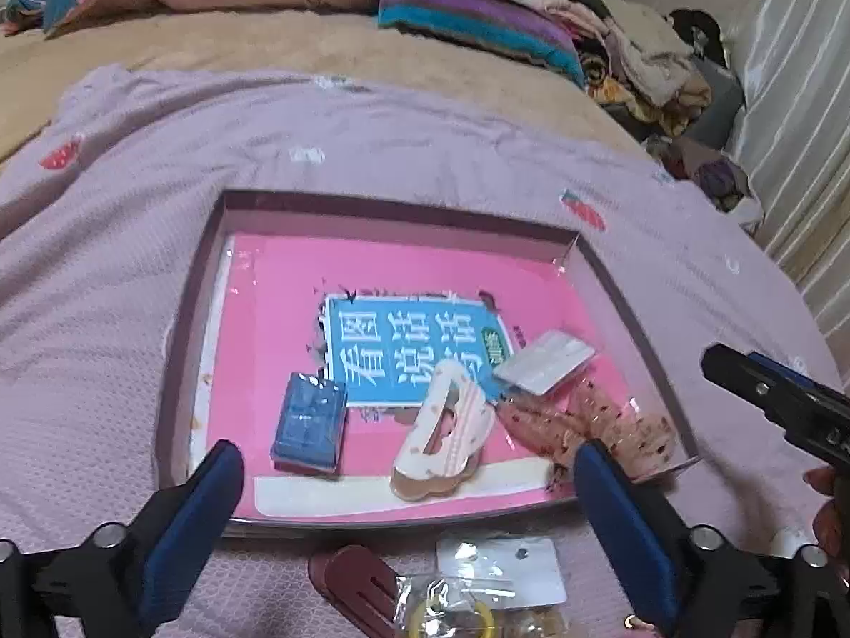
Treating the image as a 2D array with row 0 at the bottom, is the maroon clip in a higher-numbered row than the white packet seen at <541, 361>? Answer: no
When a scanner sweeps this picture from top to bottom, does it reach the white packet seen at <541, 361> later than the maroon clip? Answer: no
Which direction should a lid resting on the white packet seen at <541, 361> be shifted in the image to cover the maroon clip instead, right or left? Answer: left
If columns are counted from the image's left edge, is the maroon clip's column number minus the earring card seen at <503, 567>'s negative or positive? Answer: negative
